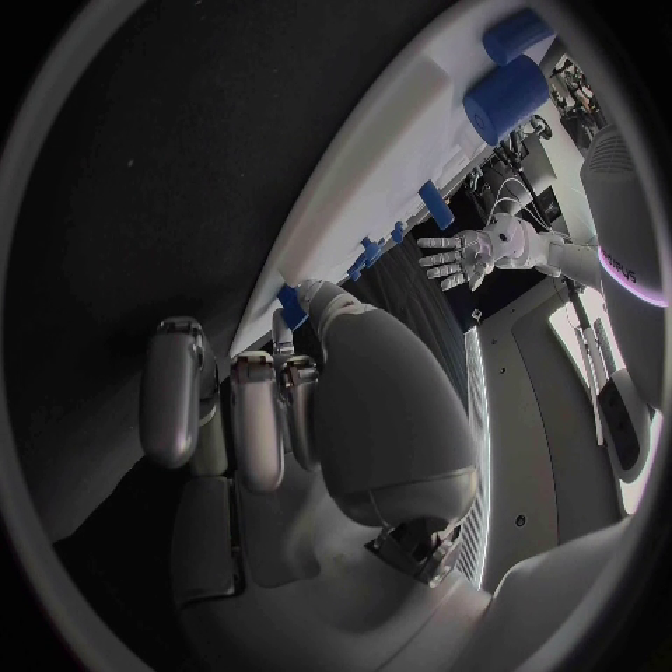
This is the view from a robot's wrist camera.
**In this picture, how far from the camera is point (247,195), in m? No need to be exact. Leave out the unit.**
0.06

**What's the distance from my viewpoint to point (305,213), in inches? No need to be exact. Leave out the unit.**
3

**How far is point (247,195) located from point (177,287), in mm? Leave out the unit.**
40

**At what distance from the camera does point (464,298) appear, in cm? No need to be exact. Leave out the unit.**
253

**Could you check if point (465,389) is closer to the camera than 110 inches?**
Yes

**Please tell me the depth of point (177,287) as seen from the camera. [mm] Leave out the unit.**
60

